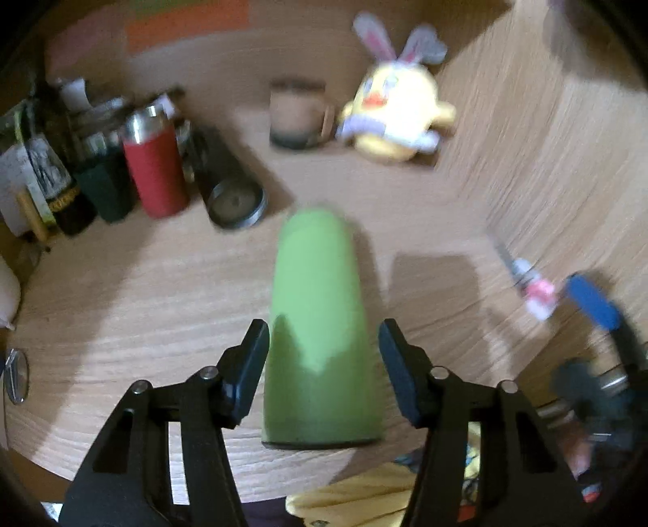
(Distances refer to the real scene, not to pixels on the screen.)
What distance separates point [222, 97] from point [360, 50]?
Around 266 mm
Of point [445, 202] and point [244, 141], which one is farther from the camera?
Point [244, 141]
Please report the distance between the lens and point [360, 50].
Around 334 mm
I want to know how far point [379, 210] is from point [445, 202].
Around 129 mm
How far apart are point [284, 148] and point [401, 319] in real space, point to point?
Around 325 mm
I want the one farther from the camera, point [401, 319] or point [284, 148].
Point [284, 148]
